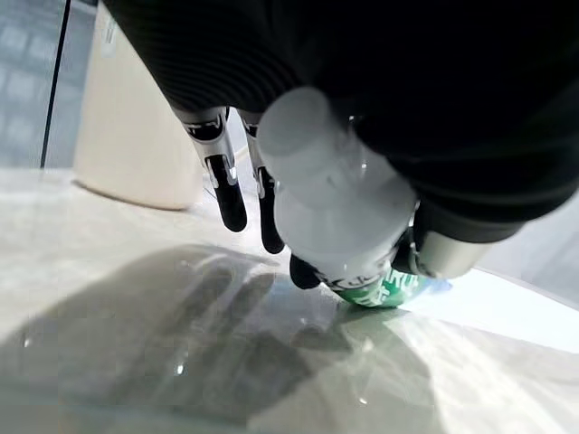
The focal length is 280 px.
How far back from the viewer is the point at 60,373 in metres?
0.079

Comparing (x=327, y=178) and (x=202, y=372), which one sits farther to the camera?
(x=202, y=372)

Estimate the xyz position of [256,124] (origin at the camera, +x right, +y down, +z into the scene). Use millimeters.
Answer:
(-14, -38, 98)

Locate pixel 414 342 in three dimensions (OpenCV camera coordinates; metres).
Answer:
(0.071, 0.065, 0.170)

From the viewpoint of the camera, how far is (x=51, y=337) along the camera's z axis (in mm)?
90

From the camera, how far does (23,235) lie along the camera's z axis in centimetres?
14.4

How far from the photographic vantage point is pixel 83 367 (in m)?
0.084

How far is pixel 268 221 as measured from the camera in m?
0.152

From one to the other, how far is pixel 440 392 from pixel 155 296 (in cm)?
13.7

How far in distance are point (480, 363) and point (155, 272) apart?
0.647ft

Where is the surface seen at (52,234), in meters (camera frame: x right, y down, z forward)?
(-0.133, 0.000, 0.155)

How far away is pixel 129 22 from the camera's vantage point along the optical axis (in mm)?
63

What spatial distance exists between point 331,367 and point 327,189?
8.2 centimetres

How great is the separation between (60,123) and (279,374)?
58.8 centimetres

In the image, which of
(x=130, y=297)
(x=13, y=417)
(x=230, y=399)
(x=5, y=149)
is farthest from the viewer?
(x=5, y=149)

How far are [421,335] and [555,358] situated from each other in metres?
0.138

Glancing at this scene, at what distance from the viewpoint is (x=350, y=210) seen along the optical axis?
83 millimetres

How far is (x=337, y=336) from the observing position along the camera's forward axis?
0.480 feet

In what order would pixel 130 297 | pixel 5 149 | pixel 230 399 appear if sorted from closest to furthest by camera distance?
pixel 230 399, pixel 130 297, pixel 5 149

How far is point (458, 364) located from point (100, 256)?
0.205 meters

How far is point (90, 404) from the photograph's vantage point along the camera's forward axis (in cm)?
7.4

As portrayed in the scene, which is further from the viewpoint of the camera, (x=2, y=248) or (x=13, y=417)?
(x=2, y=248)

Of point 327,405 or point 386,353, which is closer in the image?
point 327,405
